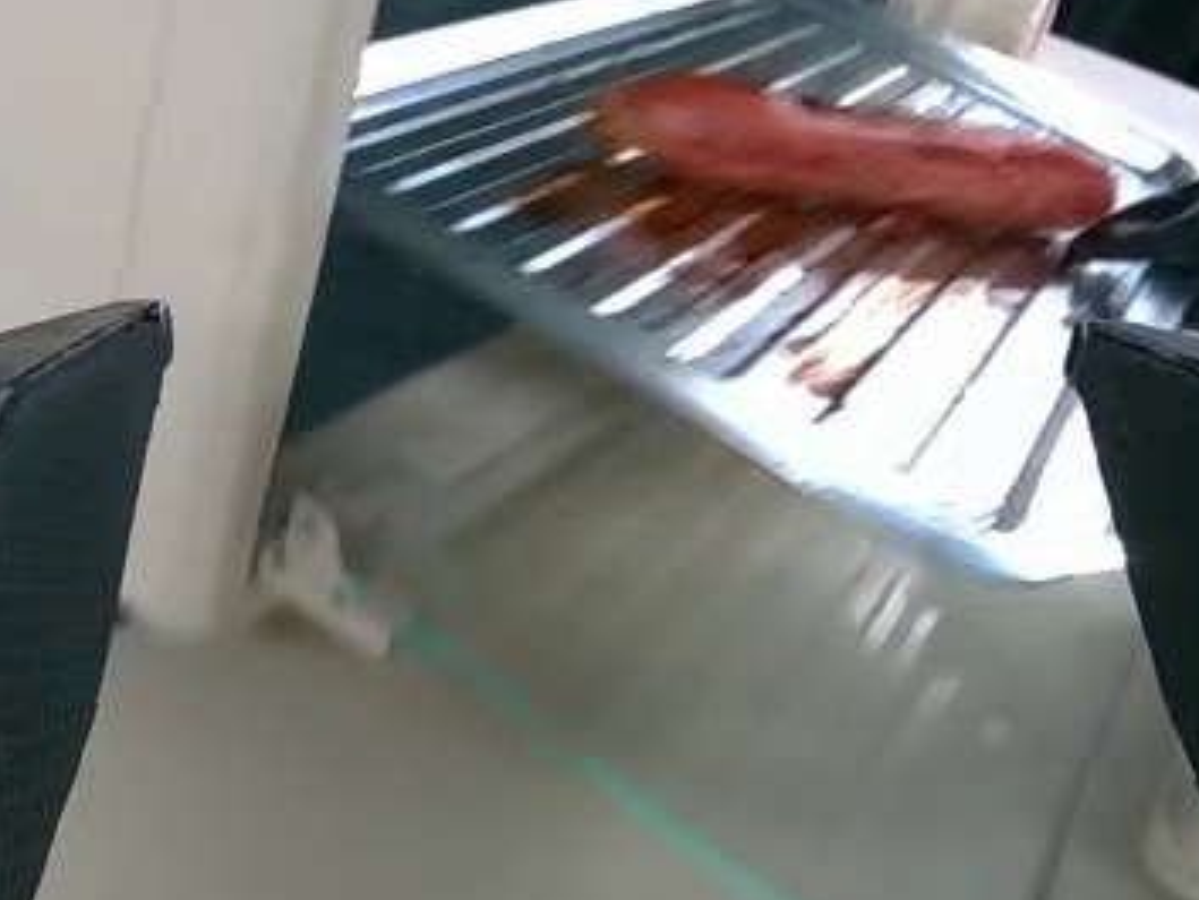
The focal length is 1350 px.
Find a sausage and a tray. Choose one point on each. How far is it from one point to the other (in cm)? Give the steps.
Sausage: pixel (714, 130), depth ≈ 28.4 cm
Tray: pixel (874, 354), depth ≈ 24.1 cm
Difference across the image ≈ 5.0 cm
Depth difference = 28.4 − 24.1 = 4.3 cm
Distance = √(difference across the image² + depth difference²) = √(5.0² + 4.3²) = 6.6 cm
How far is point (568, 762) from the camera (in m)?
0.233
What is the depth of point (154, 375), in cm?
10.2
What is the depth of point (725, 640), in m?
0.271
